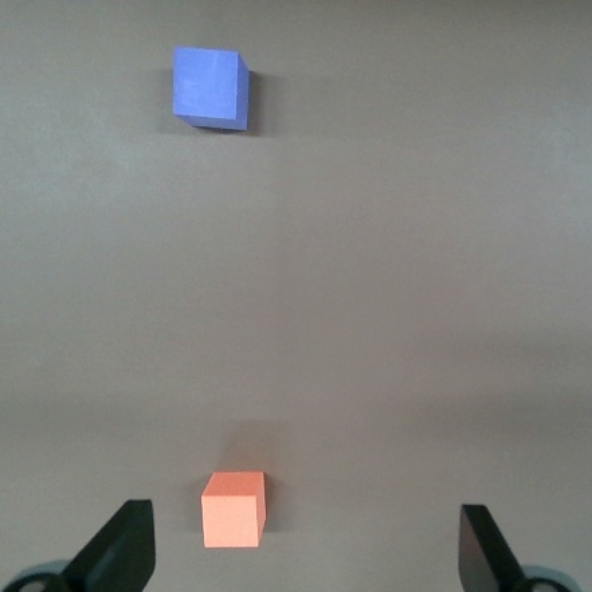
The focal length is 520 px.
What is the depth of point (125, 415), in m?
0.60
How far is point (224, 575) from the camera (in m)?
0.65
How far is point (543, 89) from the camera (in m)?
0.55
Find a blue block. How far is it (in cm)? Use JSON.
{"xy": [210, 77], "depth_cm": 48.0}
